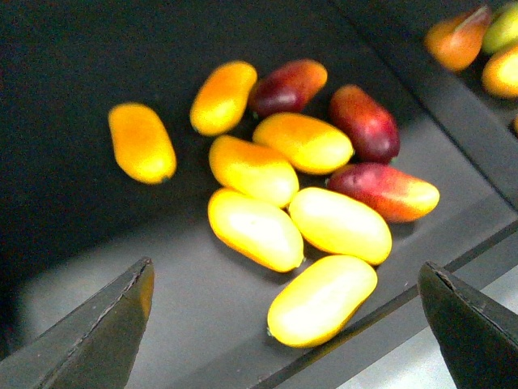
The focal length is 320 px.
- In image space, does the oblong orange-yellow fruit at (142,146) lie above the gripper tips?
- Yes.
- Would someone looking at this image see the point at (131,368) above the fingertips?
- No.
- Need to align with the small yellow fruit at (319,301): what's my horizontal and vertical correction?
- Move 4.7 cm right and 16.2 cm down to align with the small yellow fruit at (319,301).
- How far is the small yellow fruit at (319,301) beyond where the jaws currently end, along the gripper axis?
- Around 13.4 cm to go.
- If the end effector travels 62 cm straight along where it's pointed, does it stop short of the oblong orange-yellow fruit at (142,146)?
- no
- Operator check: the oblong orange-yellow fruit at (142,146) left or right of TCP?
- For the oblong orange-yellow fruit at (142,146), it's left.
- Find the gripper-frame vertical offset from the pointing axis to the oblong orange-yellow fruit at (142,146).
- In the gripper frame, the vertical correction needed to align with the oblong orange-yellow fruit at (142,146) is 6.1 cm down.
